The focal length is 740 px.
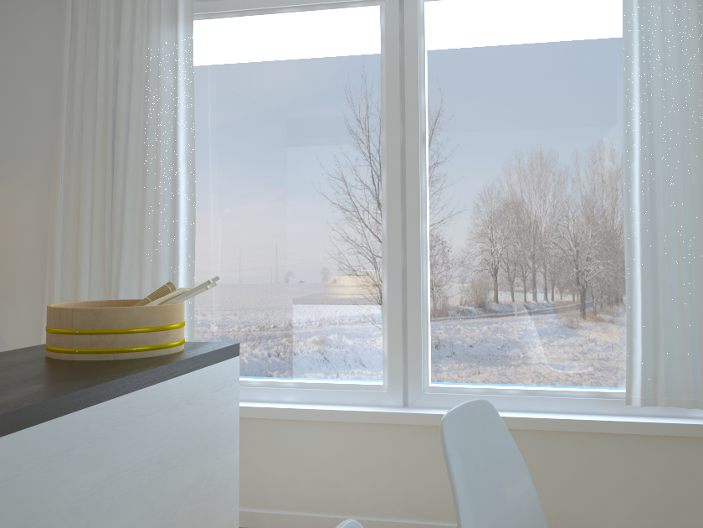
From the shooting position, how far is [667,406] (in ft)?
9.44

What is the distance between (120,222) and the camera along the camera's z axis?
11.5 feet

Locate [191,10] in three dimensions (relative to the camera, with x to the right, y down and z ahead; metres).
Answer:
(-0.77, -1.21, 3.48)

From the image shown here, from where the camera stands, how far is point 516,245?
3.23 m

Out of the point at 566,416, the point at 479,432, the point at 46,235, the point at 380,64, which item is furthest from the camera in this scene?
the point at 46,235

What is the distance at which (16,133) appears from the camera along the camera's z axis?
3.75 m

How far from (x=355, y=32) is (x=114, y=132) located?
1248 millimetres

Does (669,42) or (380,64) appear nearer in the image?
(669,42)

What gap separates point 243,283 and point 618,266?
5.59 feet

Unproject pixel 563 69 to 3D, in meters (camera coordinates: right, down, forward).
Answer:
(0.93, -0.85, 3.16)

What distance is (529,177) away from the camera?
321 centimetres

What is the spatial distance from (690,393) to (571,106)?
127 cm

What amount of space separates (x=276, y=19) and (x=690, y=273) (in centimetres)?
217

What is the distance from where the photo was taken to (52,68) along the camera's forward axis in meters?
3.70

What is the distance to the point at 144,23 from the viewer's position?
11.4 feet

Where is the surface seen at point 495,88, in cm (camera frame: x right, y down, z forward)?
(64, -78, 324)

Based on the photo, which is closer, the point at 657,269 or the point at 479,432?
the point at 479,432

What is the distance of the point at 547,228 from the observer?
320 centimetres

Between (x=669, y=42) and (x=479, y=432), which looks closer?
(x=479, y=432)

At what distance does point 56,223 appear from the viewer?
3603 millimetres

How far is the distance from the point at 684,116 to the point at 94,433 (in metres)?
2.45

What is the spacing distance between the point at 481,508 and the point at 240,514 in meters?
2.12

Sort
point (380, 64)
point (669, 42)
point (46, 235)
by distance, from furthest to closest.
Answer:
point (46, 235) → point (380, 64) → point (669, 42)
